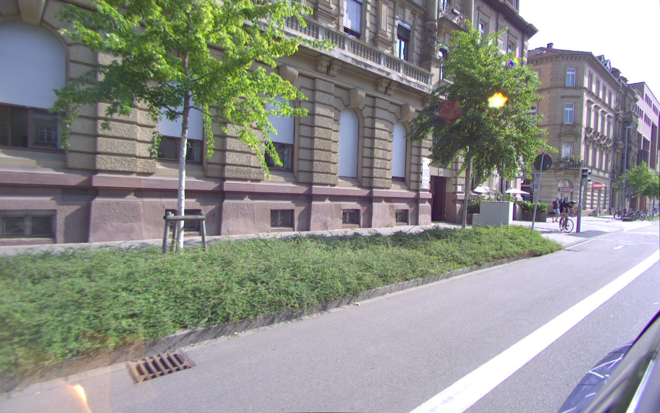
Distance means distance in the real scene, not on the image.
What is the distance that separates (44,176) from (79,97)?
3.97 meters

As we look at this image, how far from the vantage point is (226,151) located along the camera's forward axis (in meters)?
10.5

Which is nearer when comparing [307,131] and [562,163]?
[307,131]

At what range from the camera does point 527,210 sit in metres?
25.1

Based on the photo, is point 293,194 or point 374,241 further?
point 293,194

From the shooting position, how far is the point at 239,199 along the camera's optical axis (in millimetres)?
10830

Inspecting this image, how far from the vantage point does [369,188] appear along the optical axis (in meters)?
14.8

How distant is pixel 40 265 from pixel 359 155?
39.1ft

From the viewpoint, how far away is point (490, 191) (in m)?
22.0

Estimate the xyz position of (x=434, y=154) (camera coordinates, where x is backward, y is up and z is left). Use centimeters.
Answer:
(-1270, 172, -404)

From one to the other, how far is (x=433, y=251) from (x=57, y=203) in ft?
29.2

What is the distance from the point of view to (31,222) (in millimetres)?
7871

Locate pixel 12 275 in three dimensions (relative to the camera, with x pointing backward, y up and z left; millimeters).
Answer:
(-4101, -841, 3768)

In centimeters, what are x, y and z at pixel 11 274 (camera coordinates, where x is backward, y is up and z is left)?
(-412, -83, 379)

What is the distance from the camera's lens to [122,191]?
880 cm

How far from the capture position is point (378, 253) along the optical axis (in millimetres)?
7261

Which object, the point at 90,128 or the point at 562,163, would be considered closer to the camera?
the point at 90,128

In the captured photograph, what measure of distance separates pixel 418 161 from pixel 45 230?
14.5m

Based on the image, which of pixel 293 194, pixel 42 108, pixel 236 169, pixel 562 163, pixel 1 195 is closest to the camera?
pixel 1 195

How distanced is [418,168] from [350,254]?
10.9 meters

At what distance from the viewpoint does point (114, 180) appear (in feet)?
28.1

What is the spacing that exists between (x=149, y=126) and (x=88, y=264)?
574 centimetres

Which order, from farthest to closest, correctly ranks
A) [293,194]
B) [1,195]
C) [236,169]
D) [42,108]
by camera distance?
[293,194] > [236,169] > [42,108] > [1,195]
